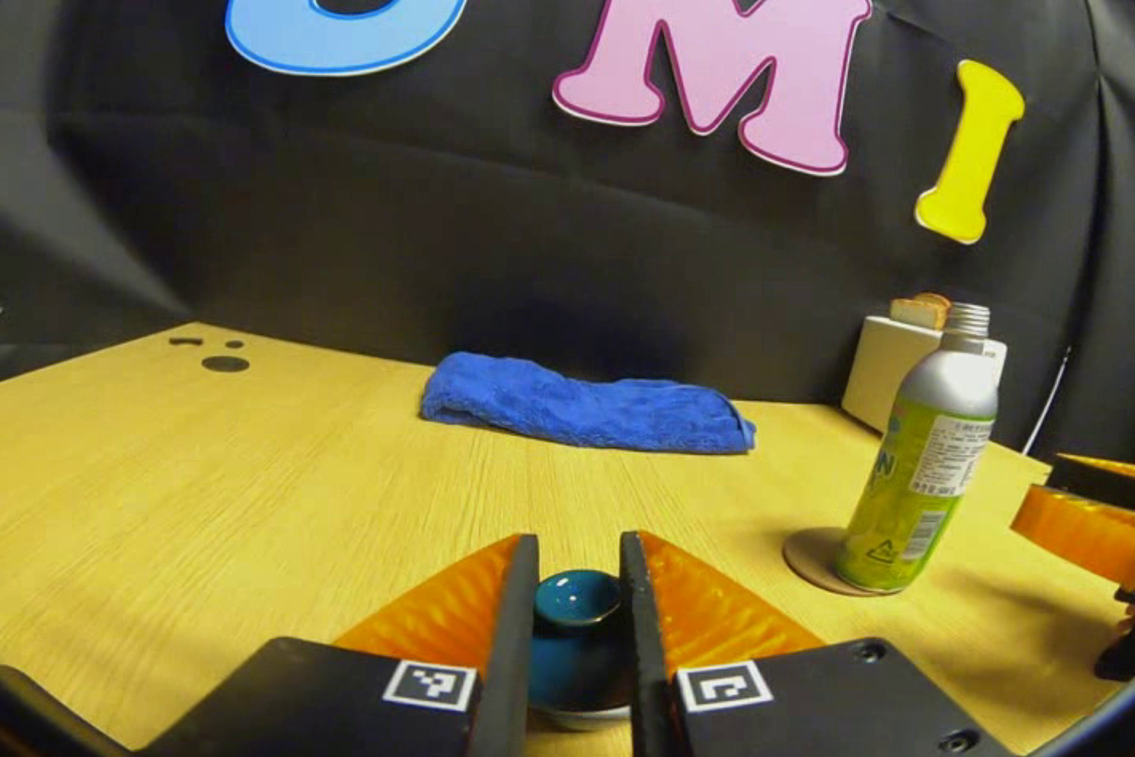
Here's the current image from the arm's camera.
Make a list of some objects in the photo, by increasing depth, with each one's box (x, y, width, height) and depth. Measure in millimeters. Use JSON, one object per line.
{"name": "teal ceramic cup", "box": [528, 570, 103, 158], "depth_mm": 92}
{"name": "green aluminum bottle", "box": [833, 303, 165, 290], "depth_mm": 204}
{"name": "round coaster", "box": [784, 527, 108, 70], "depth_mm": 267}
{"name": "blue towel", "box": [420, 351, 335, 103], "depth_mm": 481}
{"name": "yellow letter I", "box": [915, 59, 110, 185], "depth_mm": 574}
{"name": "white box", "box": [841, 316, 165, 117], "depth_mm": 581}

